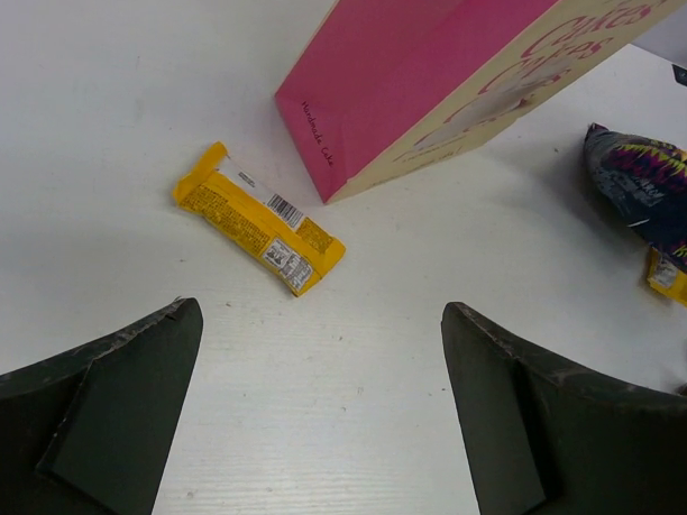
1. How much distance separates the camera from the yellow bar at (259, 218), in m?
0.338m.
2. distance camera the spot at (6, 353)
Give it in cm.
27.2cm.
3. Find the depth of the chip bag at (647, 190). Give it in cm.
45.3cm.
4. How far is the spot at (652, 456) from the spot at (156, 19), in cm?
43.4cm.
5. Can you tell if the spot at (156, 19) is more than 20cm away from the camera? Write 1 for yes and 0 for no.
1
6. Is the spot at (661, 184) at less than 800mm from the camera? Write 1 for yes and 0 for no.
1
